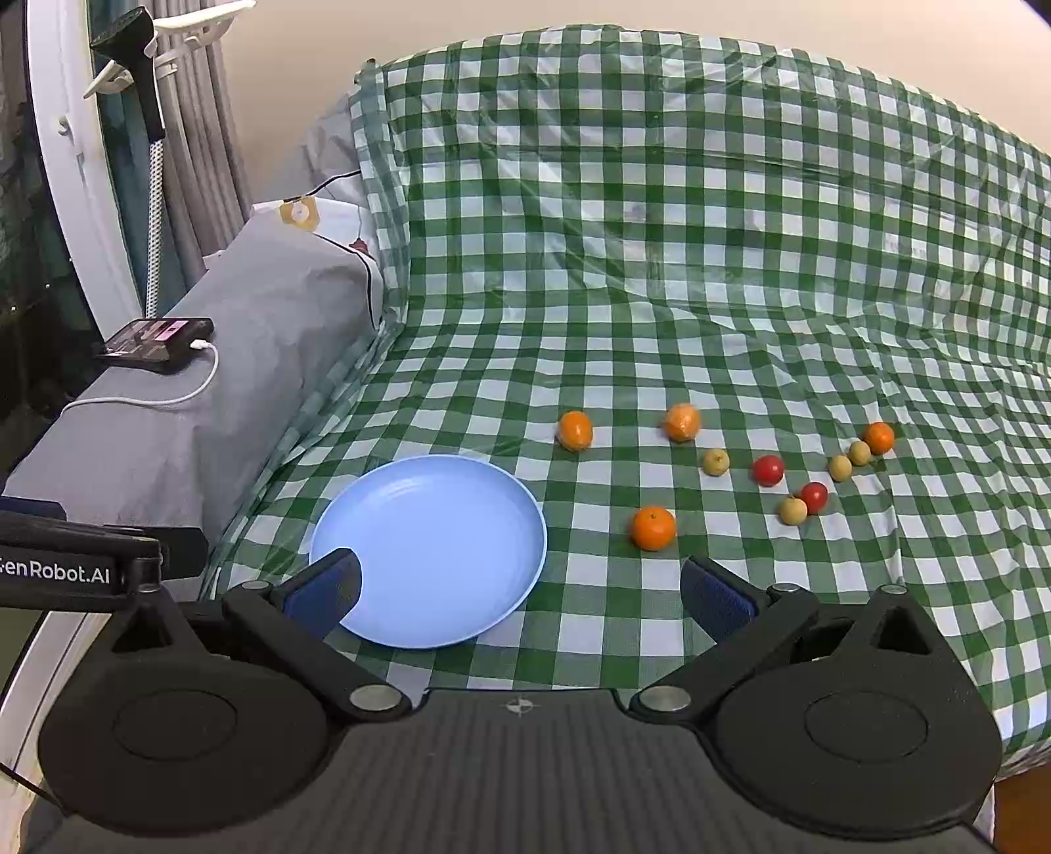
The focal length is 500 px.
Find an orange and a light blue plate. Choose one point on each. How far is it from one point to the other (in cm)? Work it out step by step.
Orange: at (651, 526), depth ≈ 39.2 cm
Light blue plate: at (447, 538), depth ≈ 41.6 cm
Offset across the image ≈ 17.1 cm
Depth offset = 41.6 − 39.2 = 2.4 cm
Distance = √(offset across the image² + depth offset²) = √(17.1² + 2.4²) = 17.3 cm
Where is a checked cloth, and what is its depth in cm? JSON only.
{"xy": [618, 226], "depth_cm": 65.8}
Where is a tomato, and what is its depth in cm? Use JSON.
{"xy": [768, 470], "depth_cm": 43.6}
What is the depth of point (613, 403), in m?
0.55
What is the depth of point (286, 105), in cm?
78.9
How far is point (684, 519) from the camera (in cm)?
42.3
